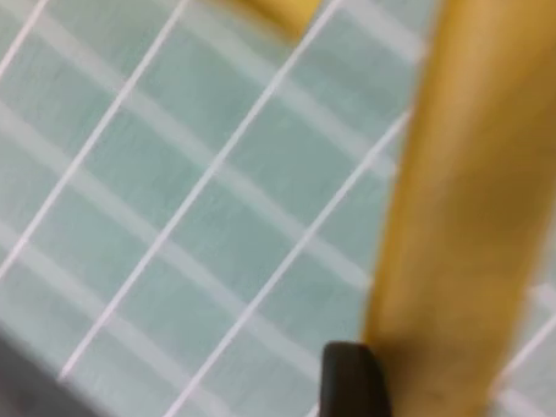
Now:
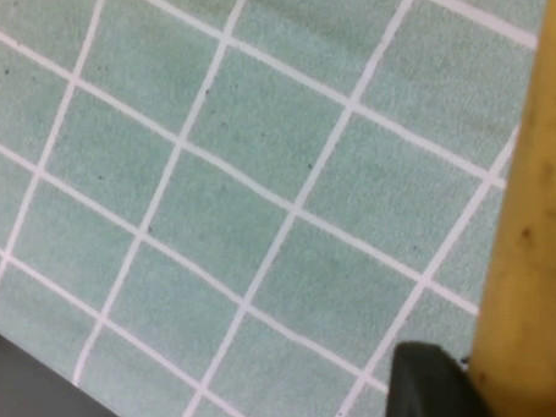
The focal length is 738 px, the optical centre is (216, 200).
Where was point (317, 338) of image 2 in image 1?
[307, 348]
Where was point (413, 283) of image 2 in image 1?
hidden
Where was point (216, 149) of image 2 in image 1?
[248, 175]
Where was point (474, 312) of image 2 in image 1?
hidden
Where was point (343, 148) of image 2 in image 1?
[359, 192]
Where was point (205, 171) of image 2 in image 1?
[234, 193]
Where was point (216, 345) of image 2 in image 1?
[214, 346]
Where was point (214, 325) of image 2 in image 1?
[215, 329]
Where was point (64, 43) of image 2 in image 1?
[121, 58]
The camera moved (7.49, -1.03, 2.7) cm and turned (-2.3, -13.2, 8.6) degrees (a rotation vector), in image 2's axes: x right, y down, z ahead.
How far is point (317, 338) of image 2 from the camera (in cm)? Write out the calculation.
In image 1: (307, 348)
Lens distortion: small
Without the rotation = (307, 348) rotated by (2.3, 13.2, -8.6) degrees = (507, 296)
Parallax in x = 507 - 317 = 190 px
Pixels from centre = 507 - 216 = 291 px
Depth = (focal length * move right - pixels from centre * move ahead) / parallax = (738 * 7.49 - 291 * 2.7) / 190 = (5527.62 - 785.7) / 190 = 4741.92 / 190 = 25.0 cm
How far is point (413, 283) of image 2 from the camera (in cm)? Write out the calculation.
In image 1: hidden, so can't triangulate
Depth by eye ~ 23.7 cm
